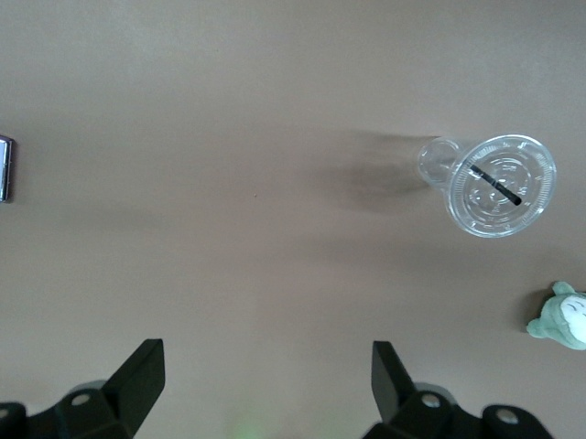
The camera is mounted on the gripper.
[request] Is the surface at [336, 244] more in the foreground than the surface at [262, 101]? Reply YES or NO.
[reply] NO.
[request] Between the surface at [468, 101] and the surface at [27, 80], how far is it? Answer in cm. Use a full sentence.
[reply] A straight line from the surface at [27, 80] to the surface at [468, 101] would be 53.2 cm long.
[request] Depth to the surface at [27, 80], please. Answer in cm. Tell me briefly.
[reply] The surface at [27, 80] sits 41.5 cm from the camera.
[request] I want to know how far the surface at [468, 101] is from the camera. Answer in cm. Use a full sentence.
[reply] The surface at [468, 101] lies at roughly 43.6 cm from the camera.
[request] what is distance of the surface at [437, 14] to the camera
Answer in cm. Use a full sentence.
[reply] The distance from the camera to the surface at [437, 14] is 40.2 cm.
